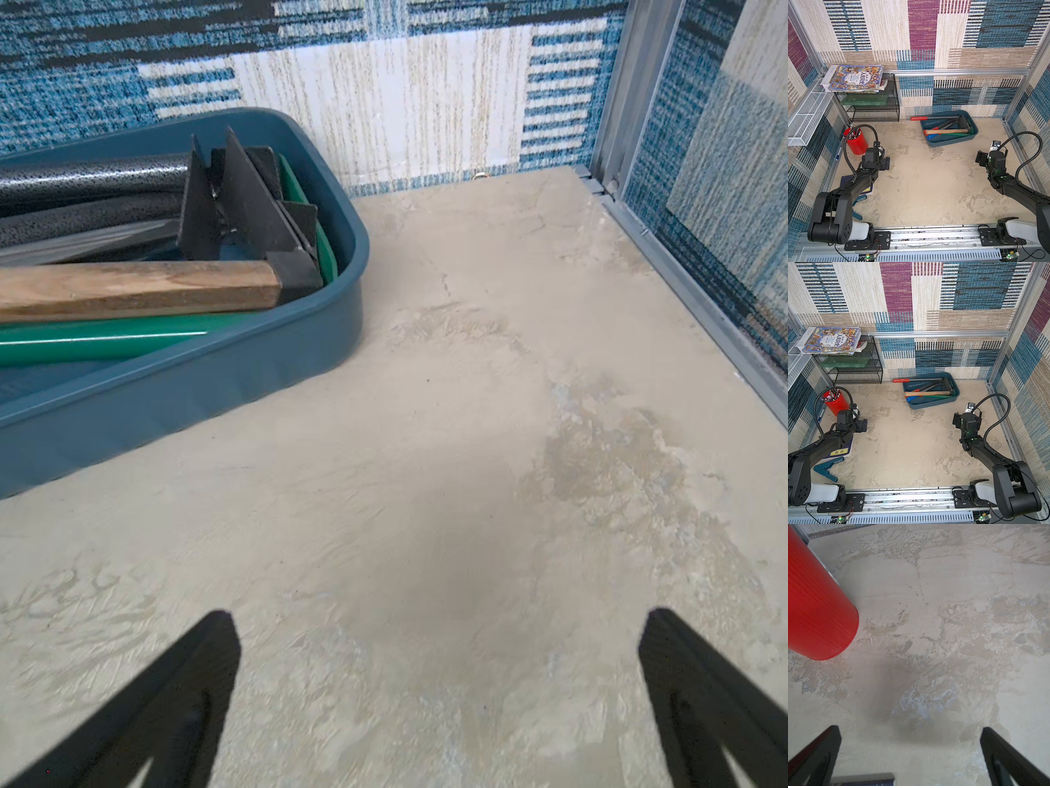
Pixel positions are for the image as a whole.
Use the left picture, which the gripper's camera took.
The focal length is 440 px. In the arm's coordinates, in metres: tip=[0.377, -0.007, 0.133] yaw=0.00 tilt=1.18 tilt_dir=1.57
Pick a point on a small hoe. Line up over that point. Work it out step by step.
Small hoe: at (236, 197)
Going straight down, the gripper lands at: (443, 720)
Gap right in the picture ≈ -0.153 m
Gap up in the picture ≈ 0.293 m
Picture right, in the arm's axes = (cos(yaw), sin(yaw)) = (cos(0.00), sin(0.00)) = (1.000, 0.000)
Picture up, in the arm's axes = (-sin(yaw), cos(yaw)) = (0.000, 1.000)
Move = gap right · picture right + gap up · picture up = -0.153 · (1.000, 0.000) + 0.293 · (0.000, 1.000) = (-0.153, 0.293) m
Goal = tip + move = (0.377, -0.007) + (-0.153, 0.293) = (0.224, 0.286) m
Distance to move = √((-0.153)² + 0.293²) = 0.331 m
Lined up already (within 0.02 m)? 0.331 ≥ 0.02, so no
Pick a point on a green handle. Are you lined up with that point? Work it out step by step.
Green handle: at (18, 343)
Going straight down, the gripper lands at: (443, 720)
Gap right in the picture ≈ -0.222 m
Gap up in the picture ≈ 0.144 m
Picture right, in the arm's axes = (cos(yaw), sin(yaw)) = (cos(0.00), sin(0.00)) = (1.000, 0.000)
Picture up, in the arm's axes = (-sin(yaw), cos(yaw)) = (0.000, 1.000)
Move = gap right · picture right + gap up · picture up = -0.222 · (1.000, 0.000) + 0.144 · (0.000, 1.000) = (-0.222, 0.144) m
Goal = tip + move = (0.377, -0.007) + (-0.222, 0.144) = (0.155, 0.137) m
Distance to move = √((-0.222)² + 0.144²) = 0.265 m
Lined up (within 0.02 m)? 0.265 ≥ 0.02, so no
